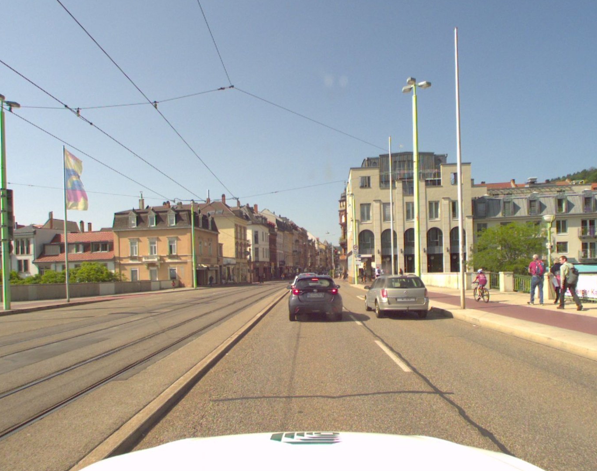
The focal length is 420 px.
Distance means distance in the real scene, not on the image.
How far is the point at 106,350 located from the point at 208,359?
261 cm

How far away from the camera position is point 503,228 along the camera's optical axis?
45356mm

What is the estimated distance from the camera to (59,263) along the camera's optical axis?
195 ft

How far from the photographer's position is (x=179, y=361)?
689cm

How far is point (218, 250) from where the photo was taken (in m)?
67.2

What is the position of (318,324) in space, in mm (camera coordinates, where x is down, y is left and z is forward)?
(2644, -587, 12428)

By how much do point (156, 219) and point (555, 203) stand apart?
5142 cm

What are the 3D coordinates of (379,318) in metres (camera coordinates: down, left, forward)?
(2.76, -2.68, 13.97)

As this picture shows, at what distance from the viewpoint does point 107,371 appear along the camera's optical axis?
20.8 feet

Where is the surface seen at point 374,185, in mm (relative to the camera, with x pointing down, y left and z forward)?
(-6061, -9602, 54327)

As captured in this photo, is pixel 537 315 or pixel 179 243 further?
pixel 179 243

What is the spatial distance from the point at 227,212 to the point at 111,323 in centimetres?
6436

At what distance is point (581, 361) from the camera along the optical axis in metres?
6.86

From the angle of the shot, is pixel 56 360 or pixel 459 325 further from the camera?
pixel 459 325

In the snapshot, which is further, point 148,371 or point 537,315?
point 537,315

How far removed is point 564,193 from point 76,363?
63.6 m

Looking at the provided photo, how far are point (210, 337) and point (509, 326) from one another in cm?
723

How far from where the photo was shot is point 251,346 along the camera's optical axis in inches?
346

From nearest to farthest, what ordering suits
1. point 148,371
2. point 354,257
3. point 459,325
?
point 148,371
point 459,325
point 354,257

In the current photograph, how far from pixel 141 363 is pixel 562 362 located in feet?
23.0

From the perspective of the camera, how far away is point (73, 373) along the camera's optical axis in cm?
637

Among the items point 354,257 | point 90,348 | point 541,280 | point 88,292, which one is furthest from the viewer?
point 354,257

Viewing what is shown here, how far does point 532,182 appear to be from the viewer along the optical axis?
2739 inches
